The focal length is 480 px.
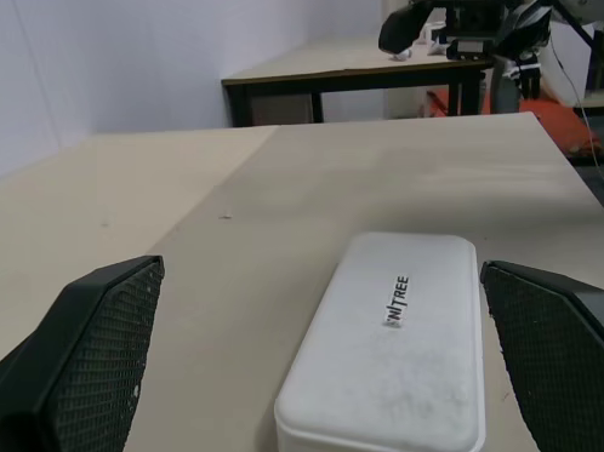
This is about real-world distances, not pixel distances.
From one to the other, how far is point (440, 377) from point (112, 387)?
16.5 cm

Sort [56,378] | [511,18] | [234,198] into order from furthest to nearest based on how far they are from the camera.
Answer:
[234,198], [511,18], [56,378]

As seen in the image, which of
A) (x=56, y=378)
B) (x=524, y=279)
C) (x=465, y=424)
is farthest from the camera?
(x=465, y=424)

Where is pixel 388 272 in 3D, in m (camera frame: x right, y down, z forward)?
(0.053, 0.029, 0.297)

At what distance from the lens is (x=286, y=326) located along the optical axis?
0.287 m

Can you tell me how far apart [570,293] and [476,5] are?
1.208 ft

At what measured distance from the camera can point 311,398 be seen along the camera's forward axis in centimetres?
19.9

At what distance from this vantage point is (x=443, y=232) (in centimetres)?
38.5

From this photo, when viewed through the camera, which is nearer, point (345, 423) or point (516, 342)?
point (516, 342)

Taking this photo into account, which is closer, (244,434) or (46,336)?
(46,336)

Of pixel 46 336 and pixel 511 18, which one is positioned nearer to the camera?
pixel 46 336

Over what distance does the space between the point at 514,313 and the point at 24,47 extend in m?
0.851

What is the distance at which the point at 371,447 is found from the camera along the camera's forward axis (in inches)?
7.12

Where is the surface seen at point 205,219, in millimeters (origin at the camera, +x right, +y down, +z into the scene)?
(-94, -5, 463)

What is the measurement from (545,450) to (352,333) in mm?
164

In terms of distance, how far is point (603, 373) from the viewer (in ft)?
0.216

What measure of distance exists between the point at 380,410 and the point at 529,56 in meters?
0.337

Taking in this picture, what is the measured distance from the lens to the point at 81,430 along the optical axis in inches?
2.48

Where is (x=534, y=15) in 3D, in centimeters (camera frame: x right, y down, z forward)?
(18.0, -16.4, 37.9)

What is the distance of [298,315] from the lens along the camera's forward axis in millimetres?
297

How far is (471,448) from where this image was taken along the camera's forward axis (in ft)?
0.574

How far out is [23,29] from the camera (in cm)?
73.3

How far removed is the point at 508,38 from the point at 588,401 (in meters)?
0.380
